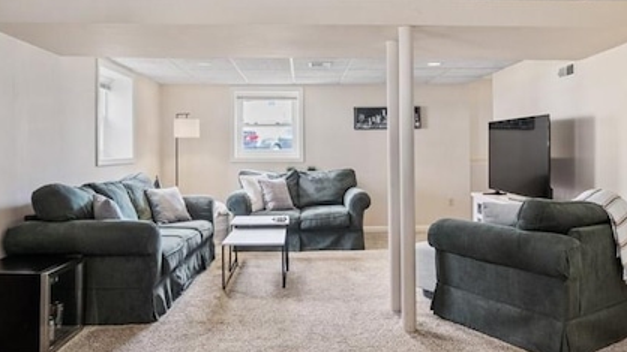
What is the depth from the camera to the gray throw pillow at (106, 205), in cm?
370.3
